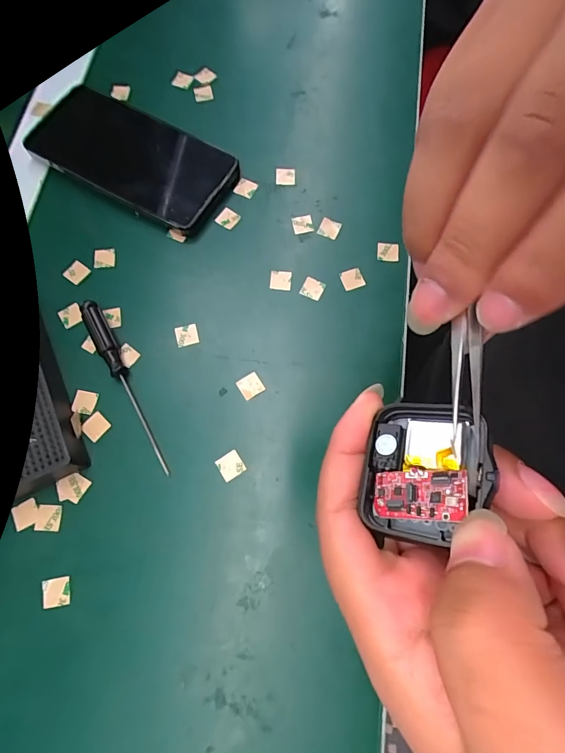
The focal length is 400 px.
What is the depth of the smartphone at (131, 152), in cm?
31.3
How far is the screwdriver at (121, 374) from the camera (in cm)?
26.5
